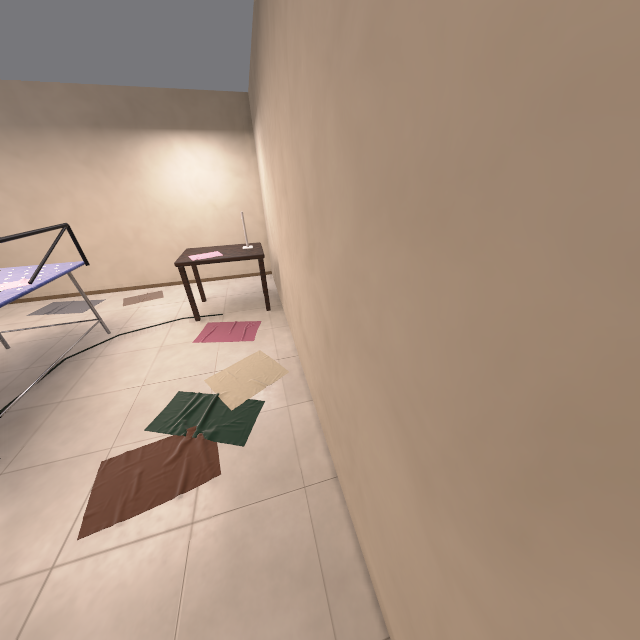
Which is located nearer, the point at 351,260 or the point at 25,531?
the point at 351,260

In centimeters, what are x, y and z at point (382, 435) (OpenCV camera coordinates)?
(17.8, 32.9, 68.2)

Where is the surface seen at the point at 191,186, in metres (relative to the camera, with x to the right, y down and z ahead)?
(-1.941, -2.017, 3.624)

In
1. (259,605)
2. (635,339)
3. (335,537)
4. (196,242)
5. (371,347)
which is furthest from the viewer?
(196,242)

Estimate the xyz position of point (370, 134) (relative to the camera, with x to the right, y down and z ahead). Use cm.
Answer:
(10.4, -38.3, 49.6)

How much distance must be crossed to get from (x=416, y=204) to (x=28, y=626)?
2.033 metres

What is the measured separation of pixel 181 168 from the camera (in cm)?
349.3

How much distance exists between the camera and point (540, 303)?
242 mm

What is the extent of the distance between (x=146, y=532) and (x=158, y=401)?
952 millimetres

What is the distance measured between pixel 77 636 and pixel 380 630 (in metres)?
1.188

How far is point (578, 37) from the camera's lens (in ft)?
0.615

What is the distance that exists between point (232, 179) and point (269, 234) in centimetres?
106.8

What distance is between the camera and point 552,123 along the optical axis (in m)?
0.211

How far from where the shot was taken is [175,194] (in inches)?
142.46

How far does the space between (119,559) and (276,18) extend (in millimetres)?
2632

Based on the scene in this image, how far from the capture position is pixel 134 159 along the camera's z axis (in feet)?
10.864

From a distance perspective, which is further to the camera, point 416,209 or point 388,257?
point 388,257

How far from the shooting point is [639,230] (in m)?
0.173

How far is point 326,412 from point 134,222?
4143 millimetres

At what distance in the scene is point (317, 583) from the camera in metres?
1.049

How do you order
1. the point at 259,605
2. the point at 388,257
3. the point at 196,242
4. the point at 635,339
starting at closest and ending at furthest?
the point at 635,339 → the point at 388,257 → the point at 259,605 → the point at 196,242

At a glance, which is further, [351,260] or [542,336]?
[351,260]

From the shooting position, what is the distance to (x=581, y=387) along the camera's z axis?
0.221 m
